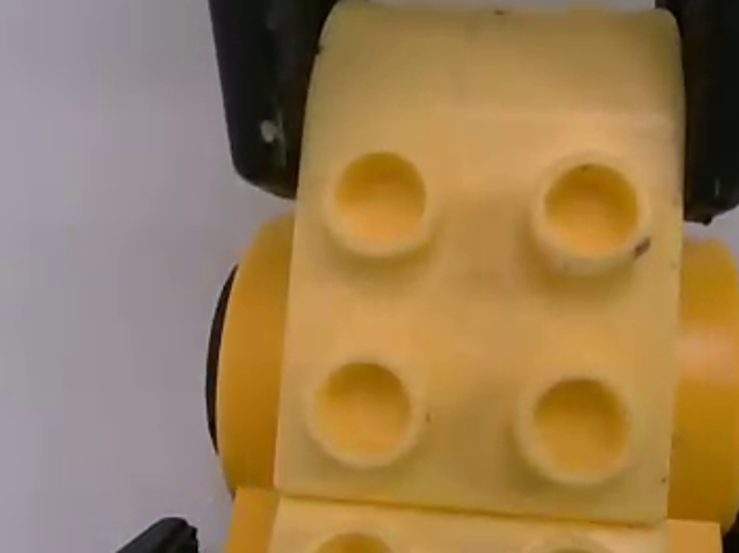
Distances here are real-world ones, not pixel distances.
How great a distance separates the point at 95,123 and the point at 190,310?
4.5 cm

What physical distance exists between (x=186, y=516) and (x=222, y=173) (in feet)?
0.189

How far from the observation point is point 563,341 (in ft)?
0.206

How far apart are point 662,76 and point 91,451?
89mm

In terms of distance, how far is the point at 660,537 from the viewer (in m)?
0.062

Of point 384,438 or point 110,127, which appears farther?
point 110,127

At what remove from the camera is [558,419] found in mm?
63

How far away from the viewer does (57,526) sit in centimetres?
11.1

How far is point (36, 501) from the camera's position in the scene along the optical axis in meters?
0.113

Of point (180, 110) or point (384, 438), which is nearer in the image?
point (384, 438)

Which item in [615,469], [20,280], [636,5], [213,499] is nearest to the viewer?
[615,469]

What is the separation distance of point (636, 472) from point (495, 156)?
0.089 ft

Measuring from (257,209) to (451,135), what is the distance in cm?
7.3

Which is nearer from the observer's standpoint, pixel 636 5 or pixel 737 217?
pixel 737 217

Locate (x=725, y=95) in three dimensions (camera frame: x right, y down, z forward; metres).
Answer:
(0.028, -0.014, 0.061)

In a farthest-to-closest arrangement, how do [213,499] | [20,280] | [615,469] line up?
[20,280]
[213,499]
[615,469]

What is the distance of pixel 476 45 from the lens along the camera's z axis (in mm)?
69

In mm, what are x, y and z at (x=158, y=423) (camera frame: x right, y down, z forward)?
(-29, 20, 117)

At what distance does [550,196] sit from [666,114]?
0.040ft

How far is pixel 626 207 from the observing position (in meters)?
0.064

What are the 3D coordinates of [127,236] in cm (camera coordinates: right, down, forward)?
(-3.8, -0.6, 13.5)

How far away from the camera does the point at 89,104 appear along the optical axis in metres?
0.152

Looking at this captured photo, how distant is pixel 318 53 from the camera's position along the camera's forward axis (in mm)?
70
